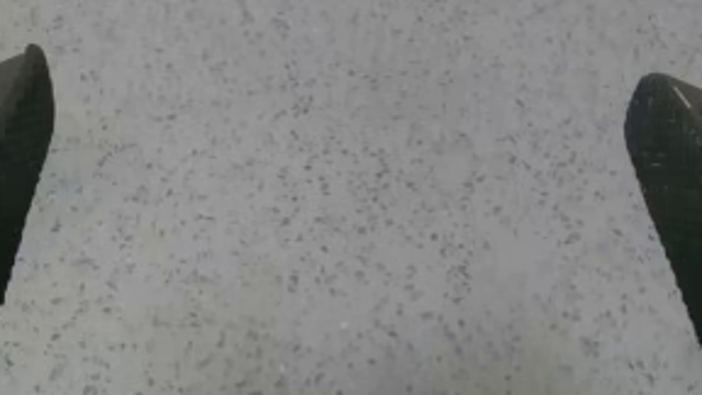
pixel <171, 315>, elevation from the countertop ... 0.0 centimeters
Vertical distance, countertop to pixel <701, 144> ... 18.6 centimeters
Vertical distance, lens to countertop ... 26.1 centimeters
